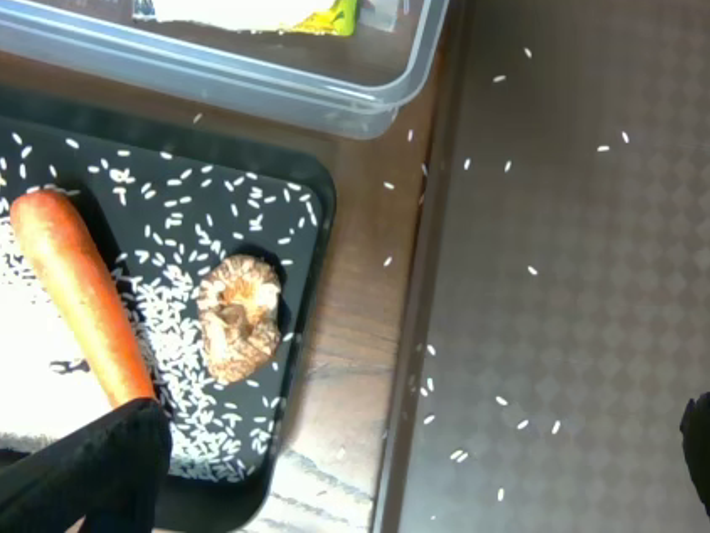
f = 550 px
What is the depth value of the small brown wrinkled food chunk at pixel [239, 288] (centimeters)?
28.2 cm
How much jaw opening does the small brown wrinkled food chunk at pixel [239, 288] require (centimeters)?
3.7 cm
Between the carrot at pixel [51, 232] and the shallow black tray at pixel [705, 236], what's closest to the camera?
the carrot
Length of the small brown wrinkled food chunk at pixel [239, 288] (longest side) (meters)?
0.062 m
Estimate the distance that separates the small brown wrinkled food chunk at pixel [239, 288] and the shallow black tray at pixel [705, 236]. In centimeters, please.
27.3 cm
